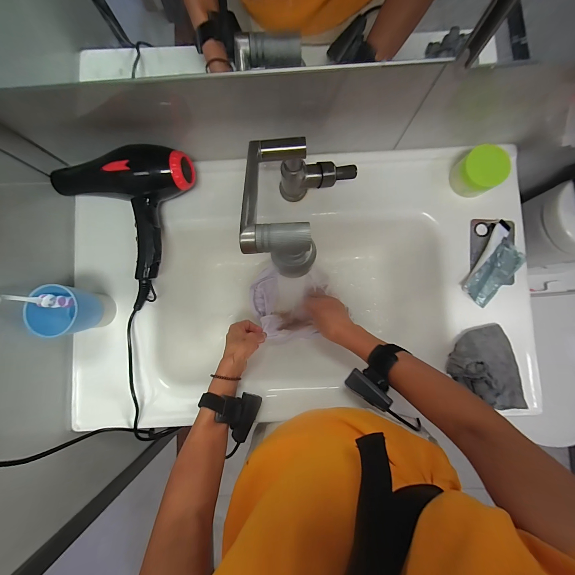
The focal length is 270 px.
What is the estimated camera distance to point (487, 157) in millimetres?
434

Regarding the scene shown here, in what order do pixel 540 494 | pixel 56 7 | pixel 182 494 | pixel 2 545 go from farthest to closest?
pixel 56 7
pixel 2 545
pixel 182 494
pixel 540 494

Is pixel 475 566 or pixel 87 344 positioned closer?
pixel 475 566

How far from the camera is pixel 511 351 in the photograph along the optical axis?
1.493 feet

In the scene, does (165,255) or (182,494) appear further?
(165,255)

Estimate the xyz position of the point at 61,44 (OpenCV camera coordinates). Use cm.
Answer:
(-38.9, -41.9, 46.8)

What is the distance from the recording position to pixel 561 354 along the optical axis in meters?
0.848

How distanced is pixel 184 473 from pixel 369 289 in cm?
47.4

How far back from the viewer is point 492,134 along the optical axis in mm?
477

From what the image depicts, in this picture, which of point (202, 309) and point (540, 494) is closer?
point (540, 494)

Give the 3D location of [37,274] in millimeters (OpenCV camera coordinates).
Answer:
(-390, -20, 423)

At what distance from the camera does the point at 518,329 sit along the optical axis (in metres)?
0.461

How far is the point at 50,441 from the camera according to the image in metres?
0.445

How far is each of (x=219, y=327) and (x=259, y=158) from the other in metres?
0.375

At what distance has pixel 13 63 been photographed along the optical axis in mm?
418

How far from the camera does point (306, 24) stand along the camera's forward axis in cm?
44.3

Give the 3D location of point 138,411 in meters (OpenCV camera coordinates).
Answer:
(-0.252, 0.210, 0.459)

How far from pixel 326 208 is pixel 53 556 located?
0.758 meters

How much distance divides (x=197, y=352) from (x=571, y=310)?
1109 millimetres

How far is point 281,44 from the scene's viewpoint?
0.830ft

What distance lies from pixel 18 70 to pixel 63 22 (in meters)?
0.117

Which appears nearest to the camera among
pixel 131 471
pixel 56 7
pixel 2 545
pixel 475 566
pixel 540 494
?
pixel 475 566

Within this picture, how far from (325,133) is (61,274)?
1.694 feet
